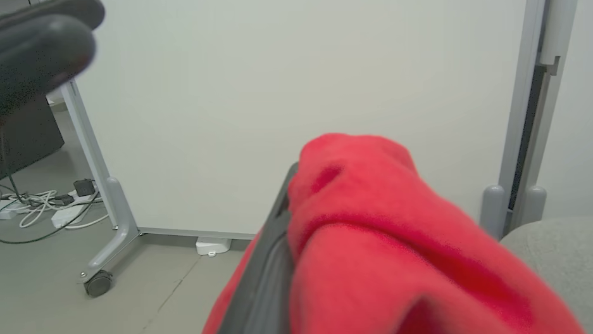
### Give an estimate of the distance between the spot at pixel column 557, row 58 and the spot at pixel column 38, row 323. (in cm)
approx. 124.5 centimeters

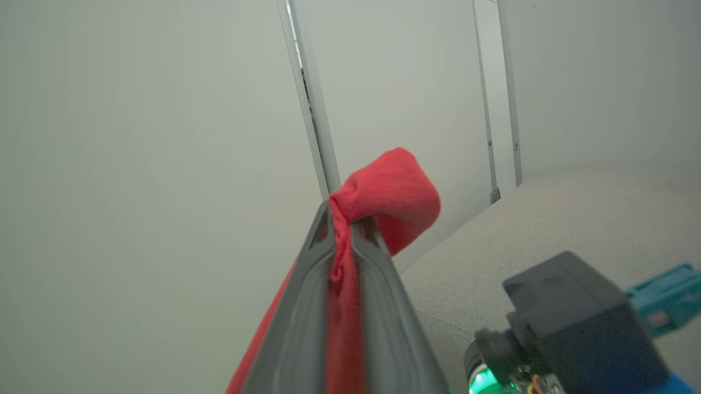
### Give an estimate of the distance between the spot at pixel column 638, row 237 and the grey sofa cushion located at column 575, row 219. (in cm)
approx. 14.0 centimeters

